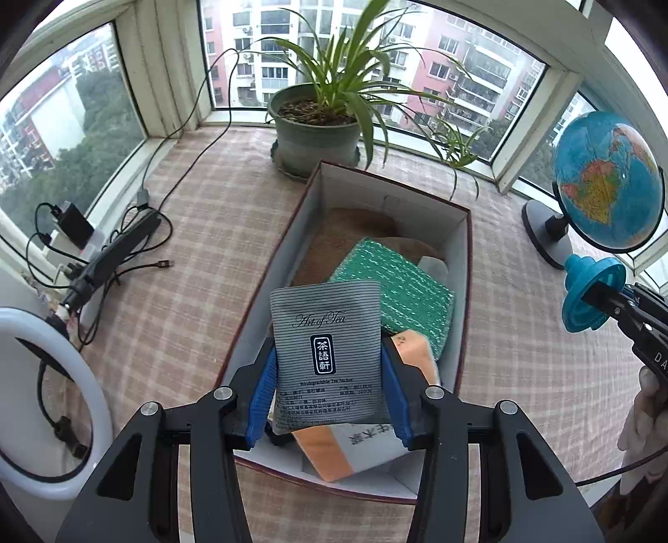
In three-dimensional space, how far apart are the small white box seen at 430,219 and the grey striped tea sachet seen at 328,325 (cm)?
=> About 25 centimeters, straight-line.
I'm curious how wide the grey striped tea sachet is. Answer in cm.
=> That'd be about 4 centimeters.
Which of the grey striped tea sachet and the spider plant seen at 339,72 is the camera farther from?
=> The more distant is the spider plant.
